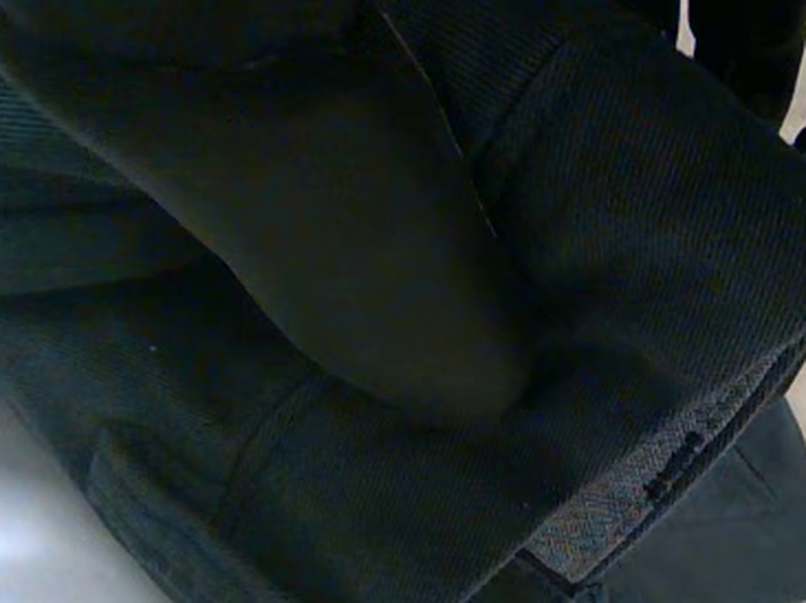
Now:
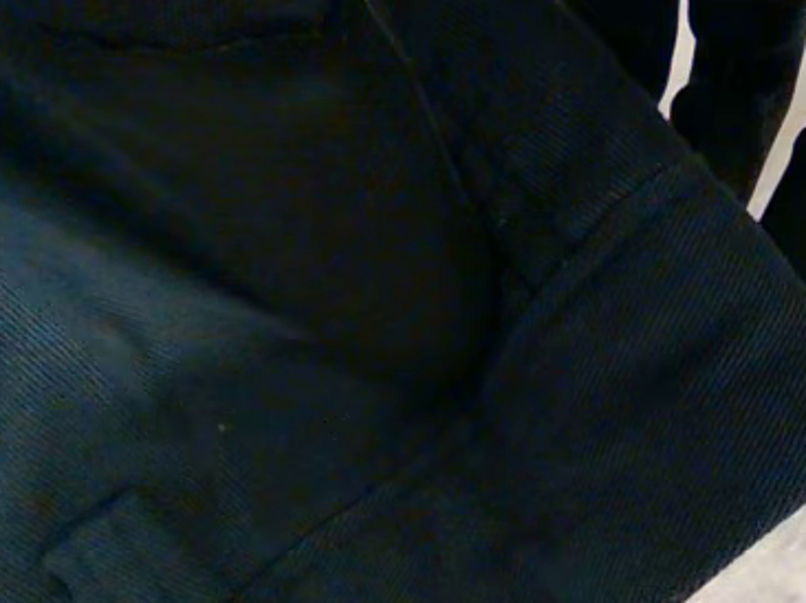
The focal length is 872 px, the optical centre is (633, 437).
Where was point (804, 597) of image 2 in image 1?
out of view
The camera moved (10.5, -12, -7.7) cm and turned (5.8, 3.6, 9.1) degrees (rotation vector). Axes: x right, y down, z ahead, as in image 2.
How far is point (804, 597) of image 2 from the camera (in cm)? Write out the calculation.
Same point in image 1: out of view, so can't triangulate
Depth by eye ~ 59.5 cm
